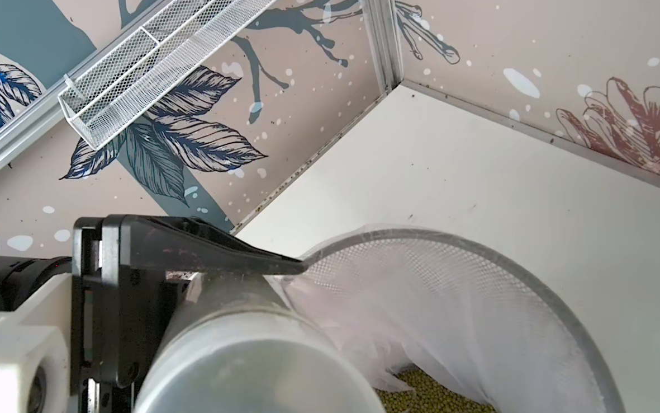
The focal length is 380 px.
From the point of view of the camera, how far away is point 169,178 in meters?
0.662

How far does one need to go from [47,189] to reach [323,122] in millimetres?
547

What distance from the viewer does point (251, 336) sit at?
0.259 feet

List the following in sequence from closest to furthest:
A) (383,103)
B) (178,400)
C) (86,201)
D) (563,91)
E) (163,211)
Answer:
(178,400) → (86,201) → (563,91) → (163,211) → (383,103)

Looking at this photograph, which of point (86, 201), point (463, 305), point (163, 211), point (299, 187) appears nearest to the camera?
point (463, 305)

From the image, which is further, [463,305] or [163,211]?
[163,211]

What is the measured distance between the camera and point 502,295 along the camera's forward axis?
29.2cm

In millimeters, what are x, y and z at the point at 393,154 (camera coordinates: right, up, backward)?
(109, 86, -736)

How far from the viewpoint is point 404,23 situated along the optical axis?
2.579 ft

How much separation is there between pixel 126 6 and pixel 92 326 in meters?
0.511

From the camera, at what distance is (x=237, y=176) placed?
2.491 ft

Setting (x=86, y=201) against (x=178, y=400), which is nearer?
(x=178, y=400)

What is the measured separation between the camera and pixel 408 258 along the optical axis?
12.82 inches

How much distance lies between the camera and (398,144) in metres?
0.746

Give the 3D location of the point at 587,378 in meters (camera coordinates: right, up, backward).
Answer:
(0.142, -0.091, -0.235)

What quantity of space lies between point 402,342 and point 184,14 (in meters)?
0.486

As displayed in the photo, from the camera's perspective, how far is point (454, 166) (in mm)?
680

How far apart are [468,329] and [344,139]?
512mm

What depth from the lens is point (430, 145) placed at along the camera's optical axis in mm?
725

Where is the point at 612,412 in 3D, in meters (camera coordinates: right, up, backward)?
(0.143, -0.100, -0.216)

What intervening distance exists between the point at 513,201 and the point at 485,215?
0.137 ft

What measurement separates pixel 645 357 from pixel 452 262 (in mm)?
306

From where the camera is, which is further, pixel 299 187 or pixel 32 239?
pixel 299 187
